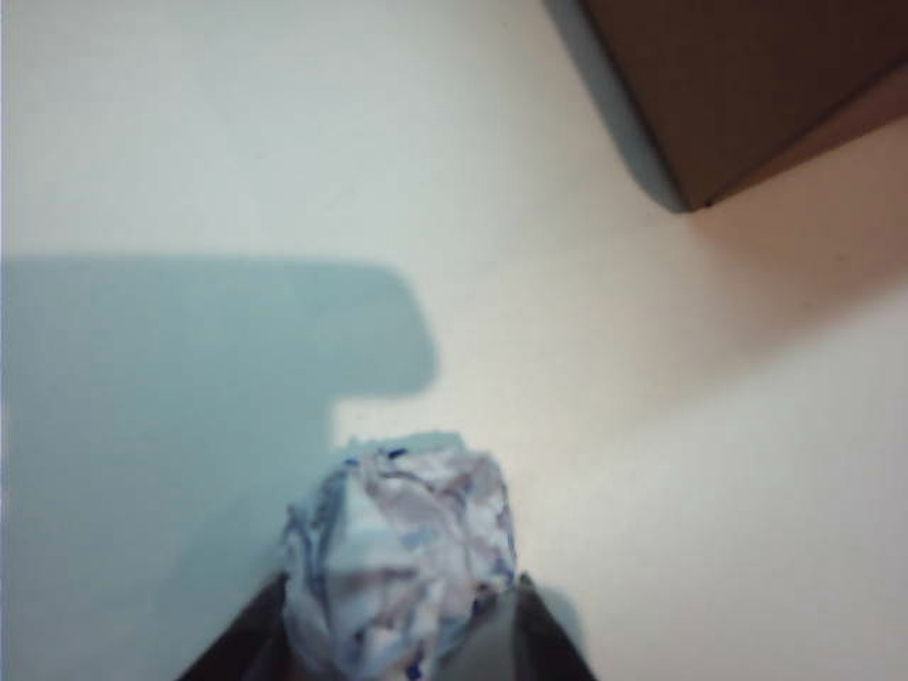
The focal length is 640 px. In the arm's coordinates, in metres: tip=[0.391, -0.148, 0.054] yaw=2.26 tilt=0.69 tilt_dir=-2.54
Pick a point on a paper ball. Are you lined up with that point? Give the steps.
Paper ball: pixel (400, 545)
Where the gripper would land if lowered vertically: (403, 600)
Gap right in the image ≈ -0.001 m
Gap up in the image ≈ 0.007 m
Image right, in the arm's axes = (cos(yaw), sin(yaw)) = (cos(2.26), sin(2.26)) = (-0.636, 0.772)
Image up, in the arm's axes = (-sin(yaw), cos(yaw)) = (-0.772, -0.636)
Move = gap right × image right + gap up × image up = -0.001 × (-0.636, 0.772) + 0.007 × (-0.772, -0.636) = (-0.005, -0.005) m
New position = tip + move = (0.391, -0.148) + (-0.005, -0.005) = (0.386, -0.153) m
Length of the move = √((-0.005)² + (-0.005)²) = 0.007 m
Lined up (within 0.02 m)? 0.007 < 0.02, so yes
